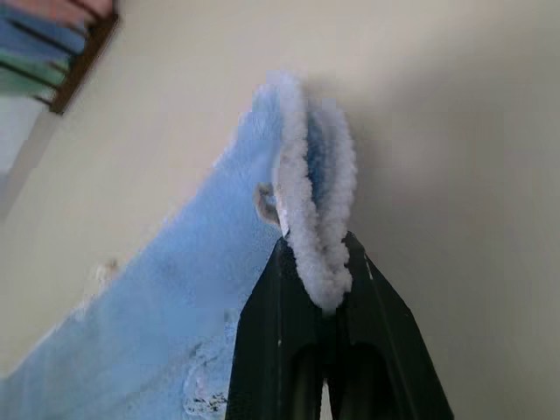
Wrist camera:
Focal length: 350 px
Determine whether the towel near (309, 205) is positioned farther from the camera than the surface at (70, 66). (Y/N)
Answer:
N
